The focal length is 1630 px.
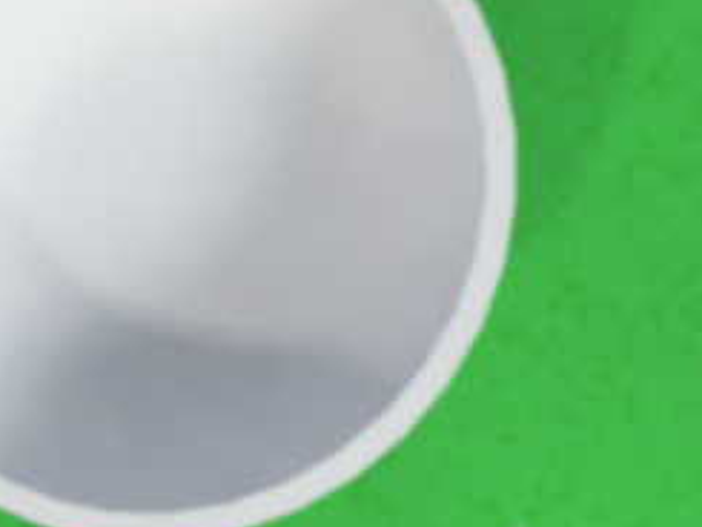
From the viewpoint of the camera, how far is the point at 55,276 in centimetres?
20.4

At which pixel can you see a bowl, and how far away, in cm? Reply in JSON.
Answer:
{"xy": [164, 184], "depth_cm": 20.3}

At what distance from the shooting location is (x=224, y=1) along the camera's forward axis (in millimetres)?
204

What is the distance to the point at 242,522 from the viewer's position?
0.586 feet

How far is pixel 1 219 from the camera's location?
205 millimetres

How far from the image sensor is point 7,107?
20.6 cm

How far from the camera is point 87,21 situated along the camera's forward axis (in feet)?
0.675
